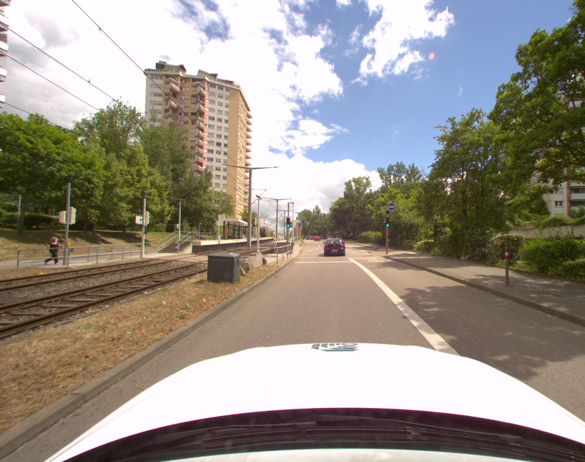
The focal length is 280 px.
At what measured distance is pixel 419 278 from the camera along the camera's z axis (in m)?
9.53

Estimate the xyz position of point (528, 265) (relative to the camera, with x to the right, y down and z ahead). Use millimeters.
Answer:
(8741, 1252, 9416)

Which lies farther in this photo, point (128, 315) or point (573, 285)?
point (573, 285)

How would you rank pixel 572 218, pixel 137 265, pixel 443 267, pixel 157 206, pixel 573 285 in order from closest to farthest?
1. pixel 573 285
2. pixel 443 267
3. pixel 137 265
4. pixel 572 218
5. pixel 157 206

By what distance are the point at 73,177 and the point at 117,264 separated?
479 inches

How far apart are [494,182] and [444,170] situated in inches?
313

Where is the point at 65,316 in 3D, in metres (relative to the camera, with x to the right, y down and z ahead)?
(-4.37, 1.66, 6.23)

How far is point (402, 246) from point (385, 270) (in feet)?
59.7

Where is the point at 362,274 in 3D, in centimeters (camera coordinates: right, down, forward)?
(283, 172, 1093)

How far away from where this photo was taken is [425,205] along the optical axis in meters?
17.0

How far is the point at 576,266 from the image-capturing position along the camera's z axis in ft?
24.0

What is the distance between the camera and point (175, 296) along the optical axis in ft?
22.7

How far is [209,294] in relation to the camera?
23.3ft

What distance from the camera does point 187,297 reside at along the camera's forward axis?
6862 millimetres

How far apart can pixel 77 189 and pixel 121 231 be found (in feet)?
63.7

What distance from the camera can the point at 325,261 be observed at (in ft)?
57.2

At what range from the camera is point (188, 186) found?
198 feet

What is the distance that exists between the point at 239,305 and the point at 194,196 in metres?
53.7

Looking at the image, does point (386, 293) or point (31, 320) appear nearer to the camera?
point (31, 320)

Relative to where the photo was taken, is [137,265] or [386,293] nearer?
[386,293]

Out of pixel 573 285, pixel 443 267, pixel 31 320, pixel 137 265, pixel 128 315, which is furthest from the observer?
pixel 137 265

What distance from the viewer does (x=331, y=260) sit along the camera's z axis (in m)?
18.1

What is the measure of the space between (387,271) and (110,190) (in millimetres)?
28510
